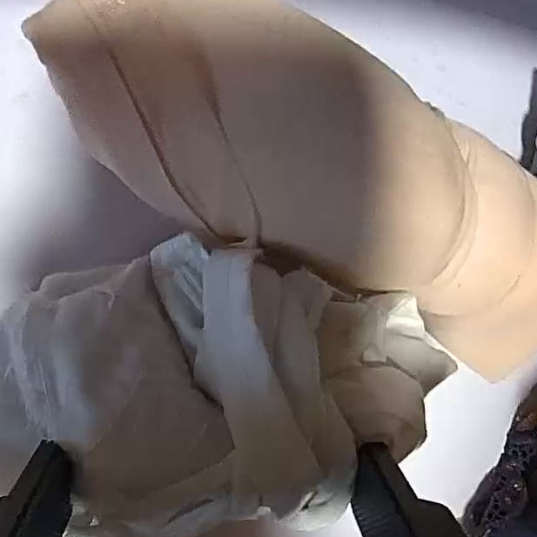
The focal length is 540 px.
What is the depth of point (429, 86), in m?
0.201
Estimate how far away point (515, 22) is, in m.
0.228
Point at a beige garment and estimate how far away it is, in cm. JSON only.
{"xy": [239, 114], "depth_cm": 9.4}
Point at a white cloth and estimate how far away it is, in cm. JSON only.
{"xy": [205, 389], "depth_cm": 10.6}
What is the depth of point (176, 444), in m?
0.104
